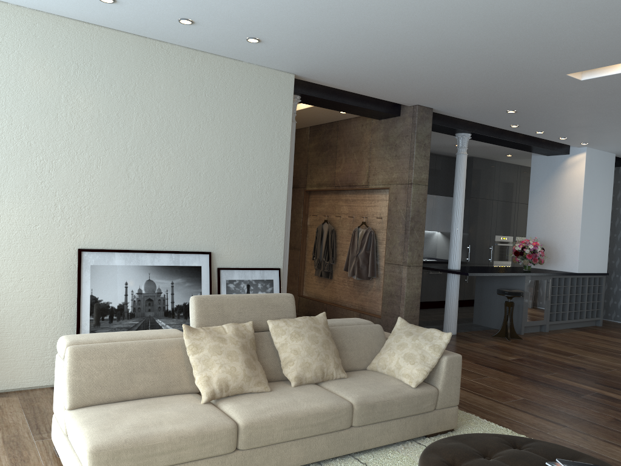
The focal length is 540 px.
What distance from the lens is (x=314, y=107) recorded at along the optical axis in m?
7.10

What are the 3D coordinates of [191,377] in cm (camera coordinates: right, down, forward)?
(-73, 89, 330)

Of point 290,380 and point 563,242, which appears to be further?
point 563,242

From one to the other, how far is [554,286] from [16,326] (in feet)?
24.7

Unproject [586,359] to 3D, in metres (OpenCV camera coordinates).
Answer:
(3.42, 1.57, 6.68)

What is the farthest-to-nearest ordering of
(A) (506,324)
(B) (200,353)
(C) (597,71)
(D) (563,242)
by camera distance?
(D) (563,242)
(A) (506,324)
(C) (597,71)
(B) (200,353)

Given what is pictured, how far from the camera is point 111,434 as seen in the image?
103 inches

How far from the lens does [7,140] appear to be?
163 inches

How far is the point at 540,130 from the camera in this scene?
768 centimetres

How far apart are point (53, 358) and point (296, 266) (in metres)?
4.67

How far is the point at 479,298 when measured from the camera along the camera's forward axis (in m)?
8.74

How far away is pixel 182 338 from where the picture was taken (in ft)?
11.2

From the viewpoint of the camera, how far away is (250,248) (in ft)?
17.6

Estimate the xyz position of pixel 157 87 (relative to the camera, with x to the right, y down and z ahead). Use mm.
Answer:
(-1352, -1293, 4767)

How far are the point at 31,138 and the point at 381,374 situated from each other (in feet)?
10.7

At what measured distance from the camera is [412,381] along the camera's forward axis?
3719 millimetres

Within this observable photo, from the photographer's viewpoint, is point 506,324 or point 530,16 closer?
point 530,16

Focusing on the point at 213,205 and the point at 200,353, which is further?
the point at 213,205

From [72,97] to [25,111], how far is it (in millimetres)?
371

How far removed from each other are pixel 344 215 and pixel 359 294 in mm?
1180

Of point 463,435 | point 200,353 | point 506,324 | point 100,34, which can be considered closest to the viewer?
point 463,435

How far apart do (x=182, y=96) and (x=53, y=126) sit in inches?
44.9

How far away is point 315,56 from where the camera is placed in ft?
16.1
